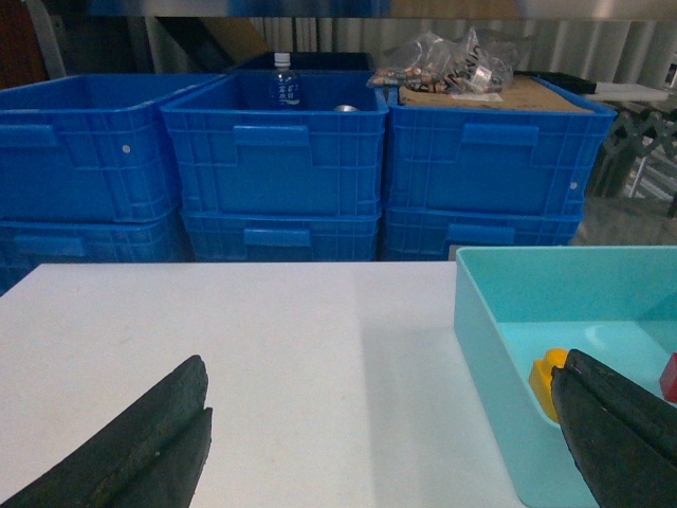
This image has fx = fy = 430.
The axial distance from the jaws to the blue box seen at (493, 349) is nineteen centimetres.
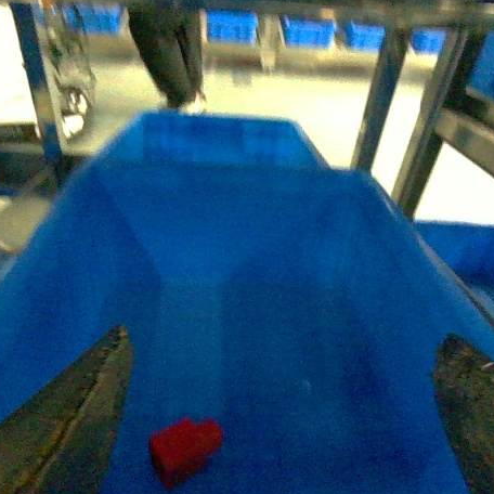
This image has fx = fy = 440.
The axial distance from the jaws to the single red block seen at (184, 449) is fourteen centimetres.
